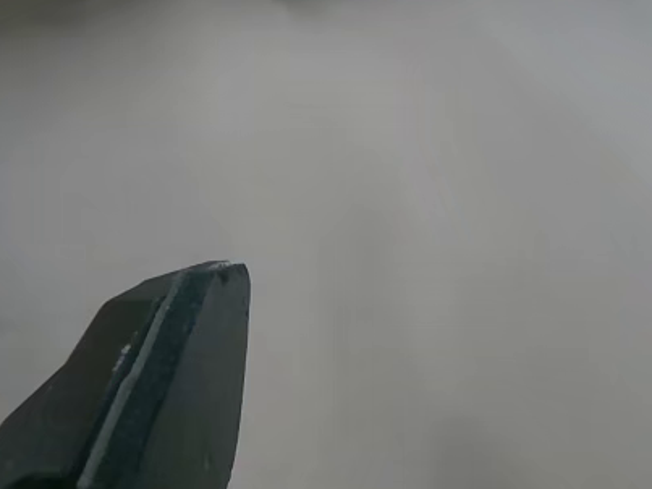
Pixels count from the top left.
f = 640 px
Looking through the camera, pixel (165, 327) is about 7.3 cm away.
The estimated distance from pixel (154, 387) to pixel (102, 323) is 1.3 cm.
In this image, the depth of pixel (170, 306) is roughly 7.6 cm.
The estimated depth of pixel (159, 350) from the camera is 7.0 cm.
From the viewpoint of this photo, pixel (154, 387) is 6.7 cm away.
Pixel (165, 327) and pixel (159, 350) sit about 0.3 cm from each other.
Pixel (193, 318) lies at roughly 7.7 cm from the camera.
